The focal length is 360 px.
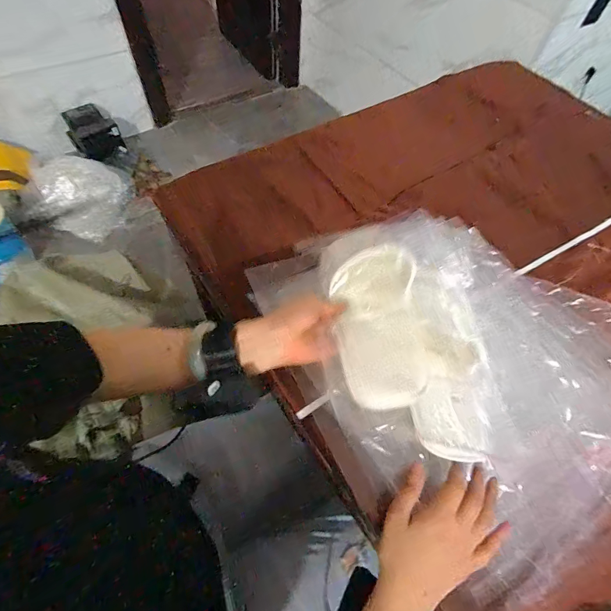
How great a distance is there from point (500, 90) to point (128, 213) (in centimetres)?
142.7

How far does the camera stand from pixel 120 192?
1.50 metres

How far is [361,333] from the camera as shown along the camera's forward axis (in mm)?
430

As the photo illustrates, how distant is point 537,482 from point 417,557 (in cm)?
18.0

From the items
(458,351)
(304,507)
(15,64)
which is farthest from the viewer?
(15,64)

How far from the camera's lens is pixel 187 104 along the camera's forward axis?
2010mm

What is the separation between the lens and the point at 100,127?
1.76m

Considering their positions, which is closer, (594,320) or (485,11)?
(594,320)

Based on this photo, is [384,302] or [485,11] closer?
[384,302]

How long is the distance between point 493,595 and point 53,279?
101.8 cm

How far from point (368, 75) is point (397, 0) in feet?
1.10

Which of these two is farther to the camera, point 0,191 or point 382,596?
point 0,191

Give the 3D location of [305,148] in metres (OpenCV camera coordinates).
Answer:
(0.001, -0.328, 0.747)

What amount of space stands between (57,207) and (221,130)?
110.1 cm

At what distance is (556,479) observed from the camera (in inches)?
16.02

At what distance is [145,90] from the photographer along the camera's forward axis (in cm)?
184.0

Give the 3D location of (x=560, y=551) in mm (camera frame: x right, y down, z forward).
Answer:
(270, 260, 379)

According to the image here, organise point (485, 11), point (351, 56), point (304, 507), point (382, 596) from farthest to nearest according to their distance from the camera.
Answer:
point (351, 56) > point (485, 11) > point (304, 507) > point (382, 596)

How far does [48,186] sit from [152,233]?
42.8 centimetres

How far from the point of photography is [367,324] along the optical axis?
432 mm

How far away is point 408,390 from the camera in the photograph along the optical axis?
368mm

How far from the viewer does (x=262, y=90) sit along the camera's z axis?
2.10 meters

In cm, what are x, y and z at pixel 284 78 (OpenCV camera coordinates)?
(-12.5, -137.8, 216.5)
